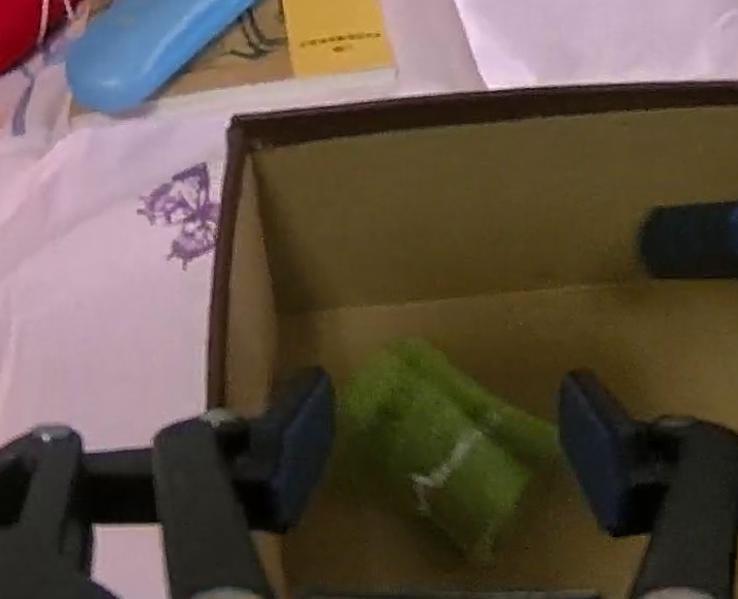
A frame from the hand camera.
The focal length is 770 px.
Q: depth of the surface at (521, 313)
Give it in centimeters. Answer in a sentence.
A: I'd say 32 centimetres.
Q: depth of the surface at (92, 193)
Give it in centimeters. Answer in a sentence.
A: I'd say 36 centimetres.
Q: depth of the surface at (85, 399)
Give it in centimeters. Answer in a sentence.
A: I'd say 30 centimetres.
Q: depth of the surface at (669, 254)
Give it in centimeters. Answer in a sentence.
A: I'd say 17 centimetres.
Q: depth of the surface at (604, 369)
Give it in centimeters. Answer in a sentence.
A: I'd say 30 centimetres.
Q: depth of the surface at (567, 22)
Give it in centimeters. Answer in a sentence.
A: I'd say 43 centimetres.
